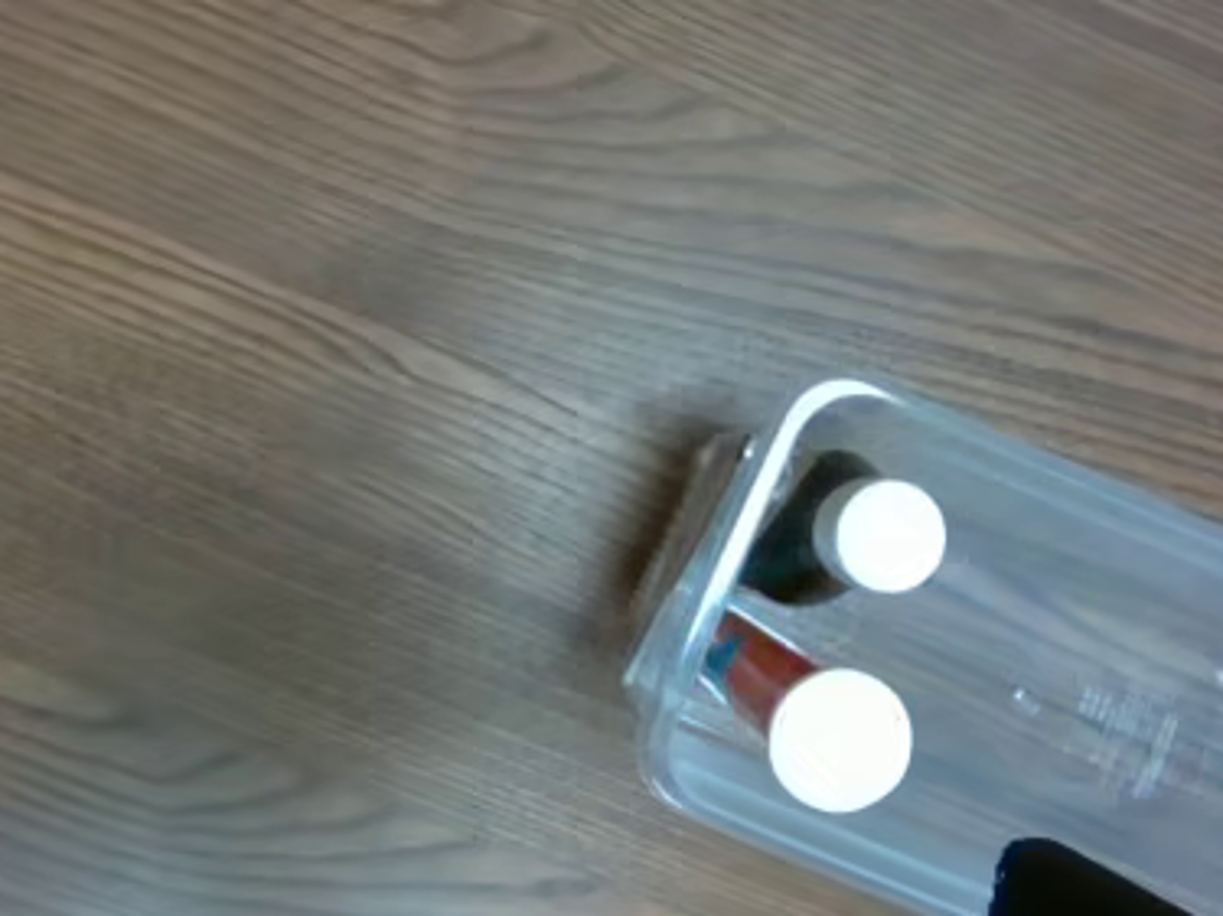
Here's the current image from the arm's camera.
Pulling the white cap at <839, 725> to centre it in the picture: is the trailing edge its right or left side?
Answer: right
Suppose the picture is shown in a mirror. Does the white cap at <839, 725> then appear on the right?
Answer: no
